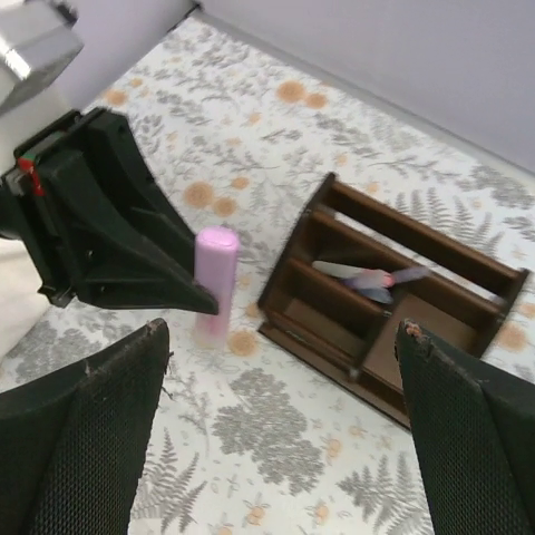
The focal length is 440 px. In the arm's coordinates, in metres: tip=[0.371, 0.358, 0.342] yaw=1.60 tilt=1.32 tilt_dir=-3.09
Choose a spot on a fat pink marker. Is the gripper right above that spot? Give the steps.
Fat pink marker: pixel (216, 242)
Spot straight below the gripper: (316, 428)
Error right in the picture ≈ -0.041 m
Error up in the picture ≈ 0.066 m
Picture right, in the arm's axes = (cos(yaw), sin(yaw)) = (cos(1.60), sin(1.60)) = (-0.029, 1.000)
Picture up, in the arm's axes = (-sin(yaw), cos(yaw)) = (-1.000, -0.029)
Move = error right × picture right + error up × picture up = -0.041 × (-0.029, 1.000) + 0.066 × (-1.000, -0.029) = (-0.065, -0.043) m
Goal = tip + move = (0.371, 0.358) + (-0.065, -0.043) = (0.306, 0.315) m
Distance to move = √((-0.065)² + (-0.043)²) = 0.078 m
Lined up (within 0.02 m)? 0.078 ≥ 0.02, so no
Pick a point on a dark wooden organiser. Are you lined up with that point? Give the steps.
Dark wooden organiser: pixel (336, 329)
Spot straight below the gripper: (316, 428)
Error right in the picture ≈ 0.023 m
Error up in the picture ≈ 0.097 m
Picture right, in the arm's axes = (cos(yaw), sin(yaw)) = (cos(1.60), sin(1.60)) = (-0.029, 1.000)
Picture up, in the arm's axes = (-sin(yaw), cos(yaw)) = (-1.000, -0.029)
Move = error right × picture right + error up × picture up = 0.023 × (-0.029, 1.000) + 0.097 × (-1.000, -0.029) = (-0.098, 0.020) m
Goal = tip + move = (0.371, 0.358) + (-0.098, 0.020) = (0.273, 0.378) m
Distance to move = √((-0.098)² + 0.020²) = 0.100 m
Lined up (within 0.02 m)? 0.100 ≥ 0.02, so no
